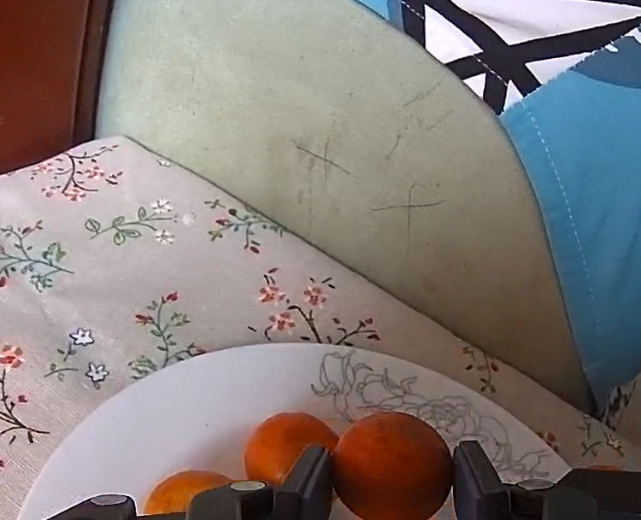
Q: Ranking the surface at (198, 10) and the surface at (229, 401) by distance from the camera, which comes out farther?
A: the surface at (198, 10)
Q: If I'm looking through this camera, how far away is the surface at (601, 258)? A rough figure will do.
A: about 0.23m
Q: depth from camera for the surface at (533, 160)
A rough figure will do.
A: about 0.23m
